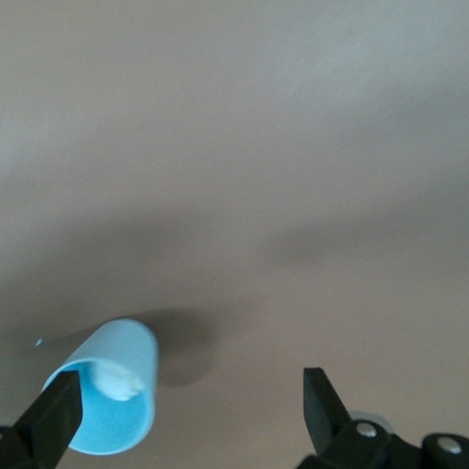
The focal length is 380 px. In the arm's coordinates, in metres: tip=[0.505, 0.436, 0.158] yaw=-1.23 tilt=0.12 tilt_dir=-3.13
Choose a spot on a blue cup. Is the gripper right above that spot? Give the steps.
Blue cup: at (113, 362)
Spot straight below the gripper: (211, 264)
Error right in the picture ~ -0.059 m
Error up in the picture ~ -0.038 m
Picture right, in the arm's axes = (cos(yaw), sin(yaw)) = (cos(-1.23), sin(-1.23)) = (0.334, -0.942)
Picture up, in the arm's axes = (-sin(yaw), cos(yaw)) = (0.942, 0.334)
Move = error right * picture right + error up * picture up = -0.059 * (0.334, -0.942) + (-0.038) * (0.942, 0.334) = (-0.056, 0.043) m
Goal = tip + move = (0.505, 0.436) + (-0.056, 0.043) = (0.449, 0.479) m
Length of the move = sqrt((-0.056)**2 + 0.043**2) = 0.071 m
Lined up (within 0.02 m)? 0.071 >= 0.02, so no
